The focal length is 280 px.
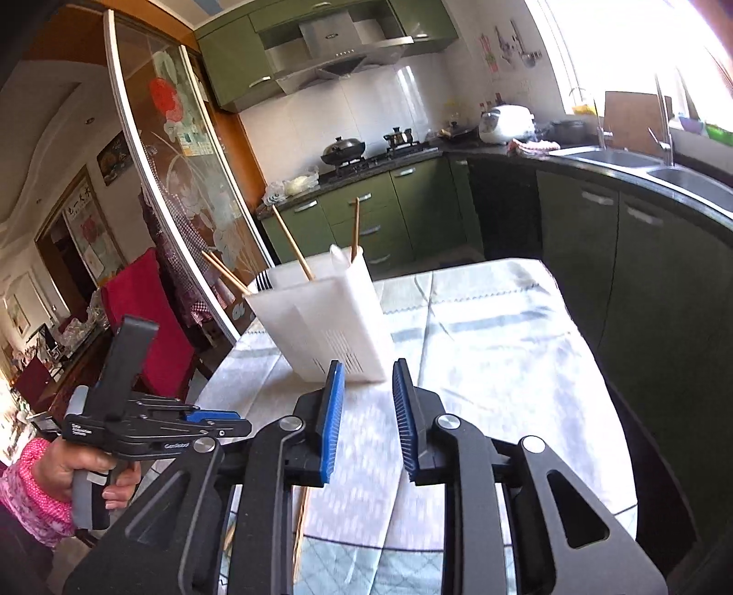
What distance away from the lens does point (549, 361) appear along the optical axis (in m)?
0.269

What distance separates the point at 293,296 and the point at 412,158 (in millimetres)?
1605

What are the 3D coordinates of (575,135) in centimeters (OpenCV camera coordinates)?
(98.5, -77.9, 86.4)

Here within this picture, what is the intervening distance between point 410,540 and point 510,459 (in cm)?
18.8

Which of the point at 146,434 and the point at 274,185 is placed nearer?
the point at 146,434

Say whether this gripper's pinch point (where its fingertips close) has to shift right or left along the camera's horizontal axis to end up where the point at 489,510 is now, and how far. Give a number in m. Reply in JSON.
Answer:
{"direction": "right", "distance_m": 0.027}

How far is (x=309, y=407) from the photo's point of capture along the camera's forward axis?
0.092 meters

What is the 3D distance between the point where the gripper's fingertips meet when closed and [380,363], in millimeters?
197

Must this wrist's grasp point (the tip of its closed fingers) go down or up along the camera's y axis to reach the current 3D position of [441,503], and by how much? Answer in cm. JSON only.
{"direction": "down", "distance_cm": 13.9}

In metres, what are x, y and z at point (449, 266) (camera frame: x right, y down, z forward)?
(0.572, -0.239, 1.829)

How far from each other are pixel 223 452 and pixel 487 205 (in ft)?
5.086

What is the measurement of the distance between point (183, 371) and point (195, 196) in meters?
0.799

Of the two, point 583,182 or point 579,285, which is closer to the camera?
point 583,182

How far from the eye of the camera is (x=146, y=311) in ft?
2.964

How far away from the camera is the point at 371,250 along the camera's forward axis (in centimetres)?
187.5

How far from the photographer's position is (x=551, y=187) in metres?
0.766

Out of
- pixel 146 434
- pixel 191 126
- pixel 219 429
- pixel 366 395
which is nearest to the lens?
pixel 146 434

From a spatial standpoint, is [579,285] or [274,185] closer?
[579,285]

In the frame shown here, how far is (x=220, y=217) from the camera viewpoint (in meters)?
1.223

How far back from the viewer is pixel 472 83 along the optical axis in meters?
1.490

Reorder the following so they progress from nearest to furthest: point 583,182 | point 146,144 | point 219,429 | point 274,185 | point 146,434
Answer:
point 146,434
point 219,429
point 583,182
point 146,144
point 274,185

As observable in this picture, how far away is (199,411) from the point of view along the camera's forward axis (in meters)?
0.231

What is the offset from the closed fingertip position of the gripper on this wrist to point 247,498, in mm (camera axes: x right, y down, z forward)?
(-28, 8, -80)

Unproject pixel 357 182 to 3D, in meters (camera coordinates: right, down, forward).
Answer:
(-0.044, -0.732, 1.626)

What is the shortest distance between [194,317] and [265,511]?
1.515m

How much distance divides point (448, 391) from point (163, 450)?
28.3 centimetres

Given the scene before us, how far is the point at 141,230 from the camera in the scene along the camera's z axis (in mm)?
2052
